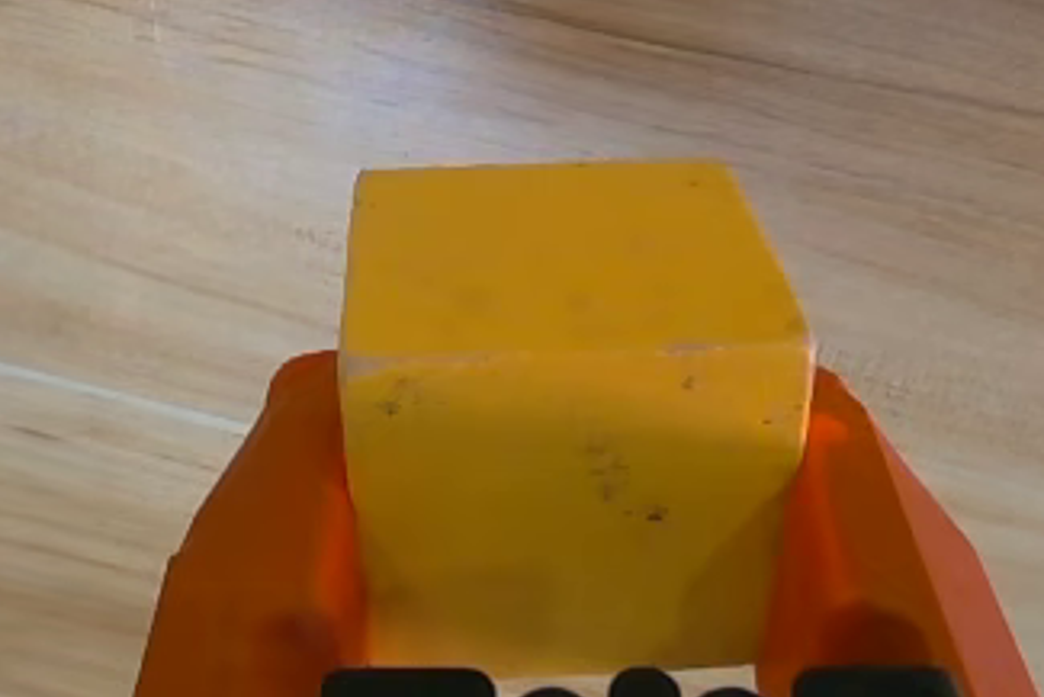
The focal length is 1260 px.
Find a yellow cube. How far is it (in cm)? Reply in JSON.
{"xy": [576, 361], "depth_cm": 11.7}
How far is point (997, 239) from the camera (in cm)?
22.8
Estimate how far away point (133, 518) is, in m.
0.27
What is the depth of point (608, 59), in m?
0.22
